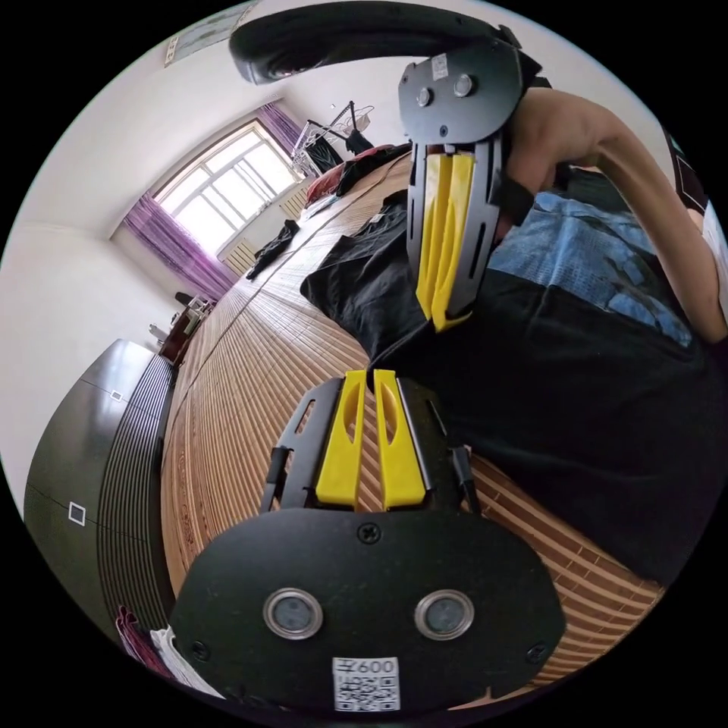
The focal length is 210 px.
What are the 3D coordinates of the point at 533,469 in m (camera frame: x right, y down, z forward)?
(0.120, 0.072, 0.118)

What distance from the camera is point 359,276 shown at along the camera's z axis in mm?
348

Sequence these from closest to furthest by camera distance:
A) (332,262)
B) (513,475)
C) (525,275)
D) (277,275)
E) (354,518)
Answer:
1. (354,518)
2. (513,475)
3. (525,275)
4. (332,262)
5. (277,275)

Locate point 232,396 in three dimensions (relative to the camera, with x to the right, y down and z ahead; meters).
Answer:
(-0.306, 0.057, 0.417)

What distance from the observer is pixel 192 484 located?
1.124 feet

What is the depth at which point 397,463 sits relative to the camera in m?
0.073

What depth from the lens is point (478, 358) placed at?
186mm

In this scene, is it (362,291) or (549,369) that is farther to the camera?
(362,291)

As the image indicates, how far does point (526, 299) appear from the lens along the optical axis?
18.2 centimetres

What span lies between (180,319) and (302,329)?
92.54 inches

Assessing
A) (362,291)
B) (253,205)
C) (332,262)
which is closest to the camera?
(362,291)

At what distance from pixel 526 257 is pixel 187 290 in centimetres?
541.2

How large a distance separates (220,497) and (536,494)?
1.409ft

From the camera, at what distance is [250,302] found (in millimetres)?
719

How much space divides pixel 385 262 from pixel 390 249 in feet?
0.096

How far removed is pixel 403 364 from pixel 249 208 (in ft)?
17.872

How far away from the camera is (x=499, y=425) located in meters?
0.149

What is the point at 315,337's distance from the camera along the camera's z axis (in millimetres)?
345

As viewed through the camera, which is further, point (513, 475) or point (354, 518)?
point (513, 475)

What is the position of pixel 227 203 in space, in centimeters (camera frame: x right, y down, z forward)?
(-309.2, -365.2, 316.5)

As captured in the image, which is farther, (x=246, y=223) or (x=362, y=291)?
(x=246, y=223)

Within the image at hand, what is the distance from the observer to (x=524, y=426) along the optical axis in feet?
0.451

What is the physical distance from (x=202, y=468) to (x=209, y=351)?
592 mm
